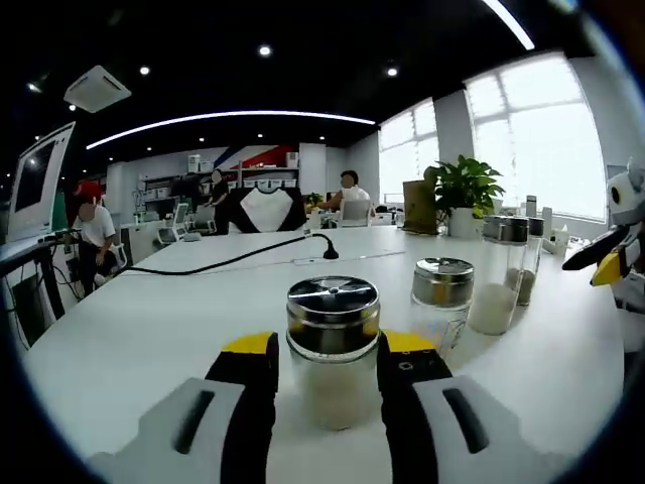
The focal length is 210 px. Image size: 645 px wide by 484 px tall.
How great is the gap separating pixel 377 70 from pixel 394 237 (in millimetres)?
2868

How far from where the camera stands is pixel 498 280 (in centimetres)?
15.0

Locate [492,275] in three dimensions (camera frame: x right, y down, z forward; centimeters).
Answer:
(15.4, 3.4, 15.5)

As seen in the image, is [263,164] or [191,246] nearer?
[191,246]

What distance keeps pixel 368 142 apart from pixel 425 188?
4.140 metres

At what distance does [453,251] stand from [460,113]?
2.668 meters

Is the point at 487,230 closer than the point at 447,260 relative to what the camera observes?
No

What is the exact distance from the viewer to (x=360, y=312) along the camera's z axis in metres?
0.079

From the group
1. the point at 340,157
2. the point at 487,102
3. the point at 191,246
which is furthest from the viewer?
the point at 340,157

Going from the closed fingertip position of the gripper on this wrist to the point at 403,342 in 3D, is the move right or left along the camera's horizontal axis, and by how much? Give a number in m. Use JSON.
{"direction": "right", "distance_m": 0.037}

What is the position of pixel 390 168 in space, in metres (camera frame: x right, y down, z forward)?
(1.205, -1.390, 3.901)

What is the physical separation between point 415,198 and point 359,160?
14.489ft

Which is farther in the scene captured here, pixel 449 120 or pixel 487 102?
pixel 449 120

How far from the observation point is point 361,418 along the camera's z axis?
0.096 metres

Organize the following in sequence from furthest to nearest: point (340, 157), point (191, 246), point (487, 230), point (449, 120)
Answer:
point (340, 157) > point (449, 120) > point (191, 246) > point (487, 230)

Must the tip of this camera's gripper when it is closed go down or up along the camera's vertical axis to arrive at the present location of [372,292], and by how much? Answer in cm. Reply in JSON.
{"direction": "up", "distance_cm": 2.7}

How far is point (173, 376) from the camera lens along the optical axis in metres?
0.108

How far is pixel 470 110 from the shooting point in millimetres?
1900

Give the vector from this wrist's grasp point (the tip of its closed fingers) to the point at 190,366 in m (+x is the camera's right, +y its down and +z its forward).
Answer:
(-0.115, 0.058, 0.003)

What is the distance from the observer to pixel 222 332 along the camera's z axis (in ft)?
0.616

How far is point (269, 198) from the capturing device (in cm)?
122.4

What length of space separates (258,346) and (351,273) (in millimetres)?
312

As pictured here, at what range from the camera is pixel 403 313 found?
0.233 m

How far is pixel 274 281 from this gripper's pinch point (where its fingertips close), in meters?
0.243

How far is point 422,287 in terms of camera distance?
0.123 metres

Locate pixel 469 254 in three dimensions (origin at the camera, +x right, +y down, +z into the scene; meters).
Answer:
(0.393, 0.043, 0.503)

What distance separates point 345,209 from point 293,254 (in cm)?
221.6
